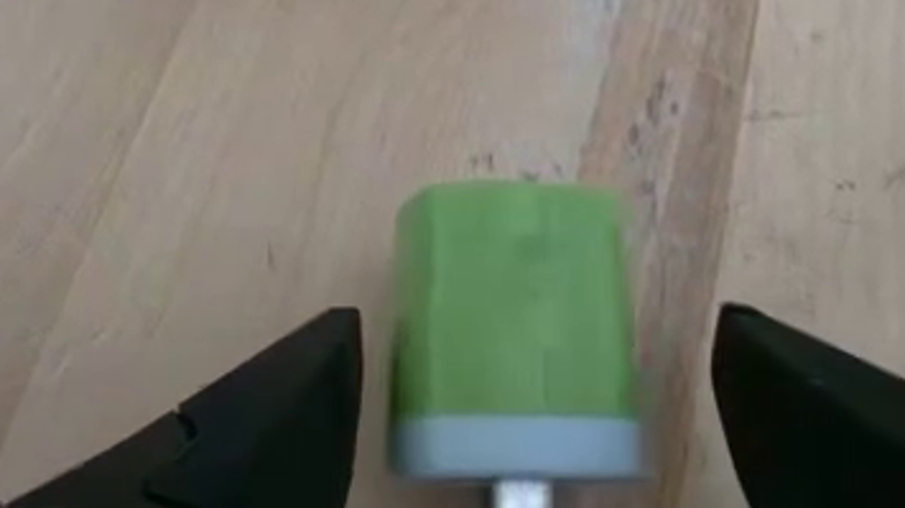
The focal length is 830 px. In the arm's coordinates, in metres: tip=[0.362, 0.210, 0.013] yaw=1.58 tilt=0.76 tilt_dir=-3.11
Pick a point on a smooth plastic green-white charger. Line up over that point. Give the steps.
Smooth plastic green-white charger: at (513, 340)
Spot straight below the gripper: (534, 337)
Offset right in the picture ~ -0.004 m
Offset up in the picture ~ -0.004 m
Picture right, in the arm's axes = (cos(yaw), sin(yaw)) = (cos(1.58), sin(1.58)) = (-0.009, 1.000)
Picture up, in the arm's axes = (-sin(yaw), cos(yaw)) = (-1.000, -0.009)
Move = offset right * picture right + offset up * picture up = -0.004 * (-0.009, 1.000) + (-0.004) * (-1.000, -0.009) = (0.004, -0.004) m
Goal = tip + move = (0.362, 0.210) + (0.004, -0.004) = (0.366, 0.206) m
Length of the move = sqrt(0.004**2 + (-0.004)**2) = 0.006 m
Lined up already (within 0.02 m)? 0.006 < 0.02, so yes
